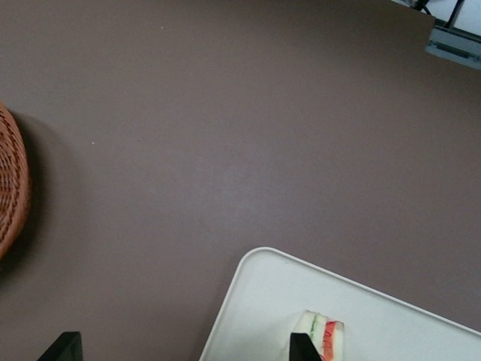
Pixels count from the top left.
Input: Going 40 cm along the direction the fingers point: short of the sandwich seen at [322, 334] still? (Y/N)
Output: N
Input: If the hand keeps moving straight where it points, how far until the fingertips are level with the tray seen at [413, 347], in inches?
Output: 9.0 in
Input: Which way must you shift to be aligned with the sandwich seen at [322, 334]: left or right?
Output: right
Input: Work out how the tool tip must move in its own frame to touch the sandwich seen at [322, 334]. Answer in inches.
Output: right by 5.4 in, then down by 4.5 in, then forward by 9.0 in
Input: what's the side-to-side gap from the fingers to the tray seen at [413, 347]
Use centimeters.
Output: right by 24.6 cm
